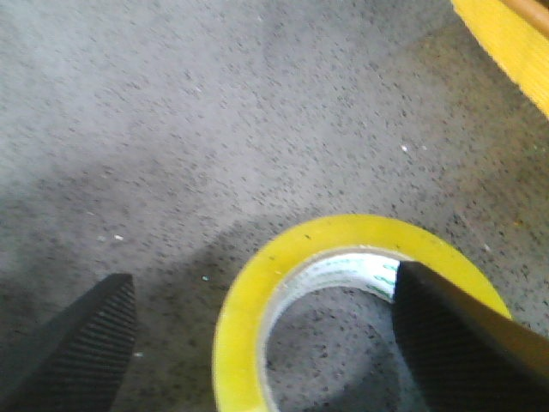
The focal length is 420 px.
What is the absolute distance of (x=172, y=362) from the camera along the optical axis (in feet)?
0.653

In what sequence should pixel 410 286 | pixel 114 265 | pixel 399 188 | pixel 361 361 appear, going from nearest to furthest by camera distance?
pixel 410 286 < pixel 361 361 < pixel 114 265 < pixel 399 188

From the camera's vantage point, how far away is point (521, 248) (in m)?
0.226

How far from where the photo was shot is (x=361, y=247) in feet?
0.548

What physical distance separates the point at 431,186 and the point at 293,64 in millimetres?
125

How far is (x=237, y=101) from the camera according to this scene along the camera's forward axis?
0.911 ft

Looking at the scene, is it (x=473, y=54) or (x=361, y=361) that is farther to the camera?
(x=473, y=54)

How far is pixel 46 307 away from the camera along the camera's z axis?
0.209 metres

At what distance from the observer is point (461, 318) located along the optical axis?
8.0 cm

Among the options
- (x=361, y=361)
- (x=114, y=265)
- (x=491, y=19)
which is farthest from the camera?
(x=491, y=19)

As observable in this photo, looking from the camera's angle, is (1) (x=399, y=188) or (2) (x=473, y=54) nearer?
(1) (x=399, y=188)

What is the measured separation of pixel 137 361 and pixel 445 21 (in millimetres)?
300

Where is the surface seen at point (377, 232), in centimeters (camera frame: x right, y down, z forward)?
(4.1, 1.8, 17.0)

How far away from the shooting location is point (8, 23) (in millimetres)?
307

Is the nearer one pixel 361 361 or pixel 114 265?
pixel 361 361

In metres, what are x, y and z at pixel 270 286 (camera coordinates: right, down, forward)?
(-0.002, 0.037, 0.159)

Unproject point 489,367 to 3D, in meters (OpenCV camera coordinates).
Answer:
(0.036, 0.030, 0.072)

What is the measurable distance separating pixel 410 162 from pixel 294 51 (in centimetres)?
11.6

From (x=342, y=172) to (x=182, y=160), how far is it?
9.7 centimetres

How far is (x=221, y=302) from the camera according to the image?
21.5 centimetres

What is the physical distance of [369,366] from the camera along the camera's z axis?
0.198m

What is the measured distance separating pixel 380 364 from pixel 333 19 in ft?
0.785

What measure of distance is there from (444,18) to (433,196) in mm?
153
